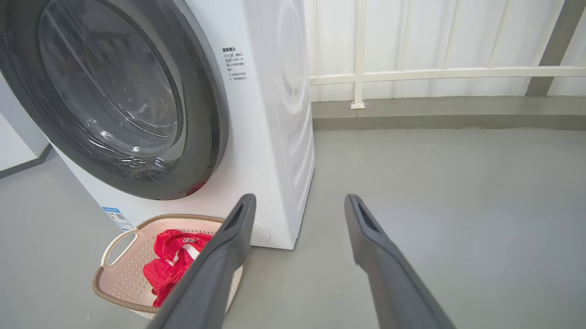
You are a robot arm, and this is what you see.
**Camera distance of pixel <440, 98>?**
49.8 inches

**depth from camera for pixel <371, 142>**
43.7 inches

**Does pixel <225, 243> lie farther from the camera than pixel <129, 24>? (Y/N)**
N

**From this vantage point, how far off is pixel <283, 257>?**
25.3 inches

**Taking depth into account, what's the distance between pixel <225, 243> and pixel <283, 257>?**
23.5 inches

